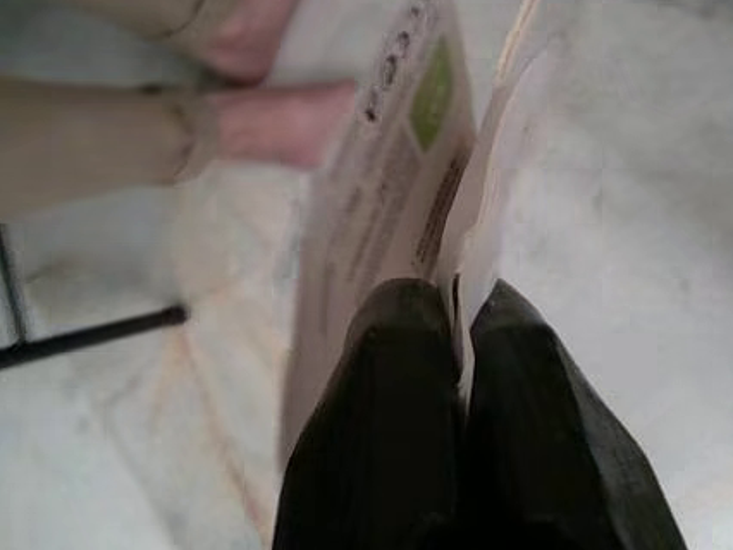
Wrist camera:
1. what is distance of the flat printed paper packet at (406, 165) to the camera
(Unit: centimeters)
12.7 cm
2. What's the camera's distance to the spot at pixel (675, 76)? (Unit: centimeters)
57.6 cm
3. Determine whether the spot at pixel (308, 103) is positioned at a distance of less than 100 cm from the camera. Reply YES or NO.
YES
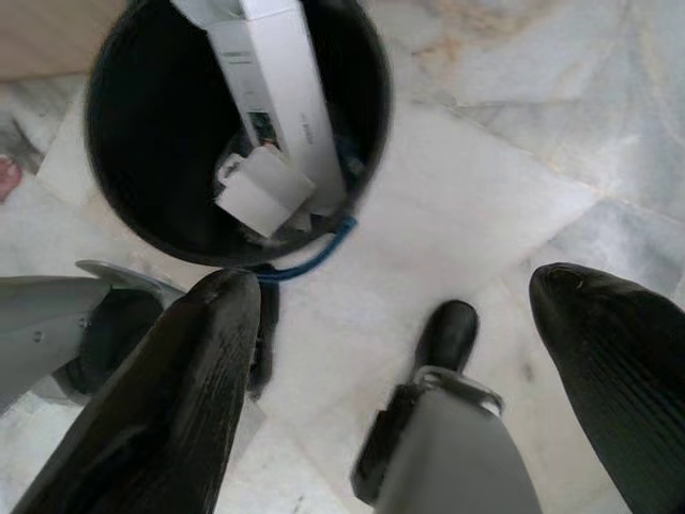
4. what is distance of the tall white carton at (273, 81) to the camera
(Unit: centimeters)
44.4 cm
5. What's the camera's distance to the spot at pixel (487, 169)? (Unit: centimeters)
62.1 cm
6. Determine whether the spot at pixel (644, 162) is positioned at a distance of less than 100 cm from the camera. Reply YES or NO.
YES
